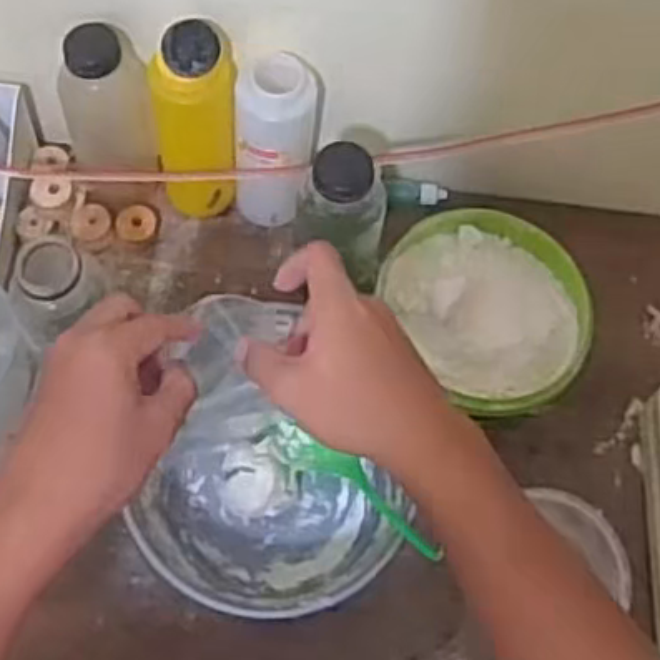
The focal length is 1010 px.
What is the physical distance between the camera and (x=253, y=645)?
72.5cm

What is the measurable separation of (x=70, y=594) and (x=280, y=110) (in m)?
0.360

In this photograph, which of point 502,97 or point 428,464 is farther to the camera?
point 502,97

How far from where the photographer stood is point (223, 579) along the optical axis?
0.727 m

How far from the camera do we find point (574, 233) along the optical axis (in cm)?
85.0

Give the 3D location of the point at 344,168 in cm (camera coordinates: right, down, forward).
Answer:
(1.0, -10.7, 65.8)

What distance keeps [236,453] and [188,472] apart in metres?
0.038

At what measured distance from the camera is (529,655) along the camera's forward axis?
17.18 inches

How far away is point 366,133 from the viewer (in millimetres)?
802

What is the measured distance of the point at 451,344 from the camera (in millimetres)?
745

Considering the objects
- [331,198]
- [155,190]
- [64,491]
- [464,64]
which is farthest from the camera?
[155,190]

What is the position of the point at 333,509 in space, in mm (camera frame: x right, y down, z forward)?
(1, 124, 757)

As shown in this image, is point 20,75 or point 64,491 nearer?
point 64,491

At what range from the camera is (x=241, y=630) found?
72.8cm

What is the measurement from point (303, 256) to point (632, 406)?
372 mm

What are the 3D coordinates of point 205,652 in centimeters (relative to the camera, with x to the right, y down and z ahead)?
(-8.6, 21.3, 72.7)

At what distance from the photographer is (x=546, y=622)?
434 millimetres

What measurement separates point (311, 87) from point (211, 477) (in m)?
0.291

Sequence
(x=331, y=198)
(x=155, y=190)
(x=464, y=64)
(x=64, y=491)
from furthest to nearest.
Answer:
(x=155, y=190)
(x=464, y=64)
(x=331, y=198)
(x=64, y=491)

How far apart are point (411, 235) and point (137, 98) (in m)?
0.237

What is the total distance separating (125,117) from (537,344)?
0.355m

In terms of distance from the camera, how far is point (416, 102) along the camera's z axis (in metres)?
0.773
